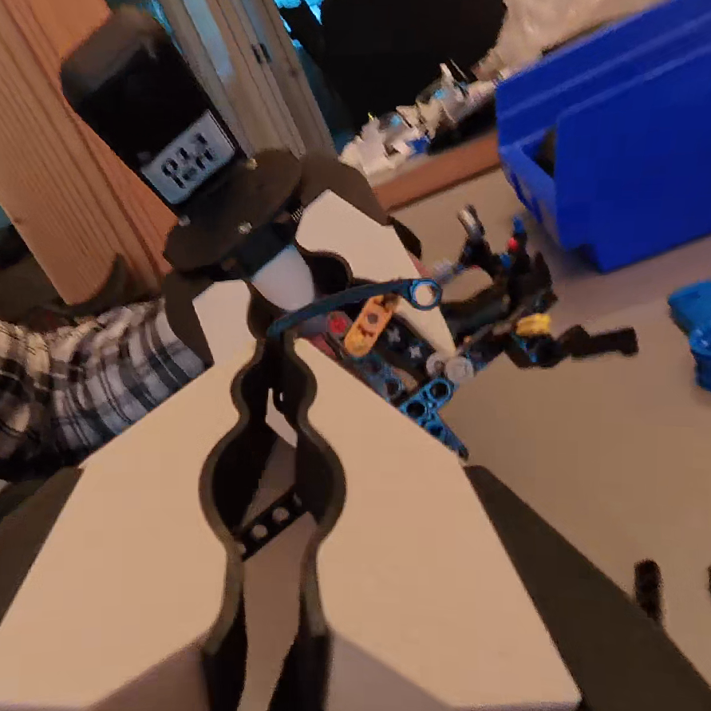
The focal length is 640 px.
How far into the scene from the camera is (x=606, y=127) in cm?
37.5

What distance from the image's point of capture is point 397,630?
70mm

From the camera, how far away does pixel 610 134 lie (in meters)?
0.377

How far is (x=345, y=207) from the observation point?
0.259 m

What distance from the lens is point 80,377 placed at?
1.370 ft

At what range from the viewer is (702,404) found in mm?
289

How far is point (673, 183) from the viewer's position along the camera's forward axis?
0.394m

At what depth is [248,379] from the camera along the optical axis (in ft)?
0.379

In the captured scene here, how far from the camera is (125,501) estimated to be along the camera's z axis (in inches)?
3.27
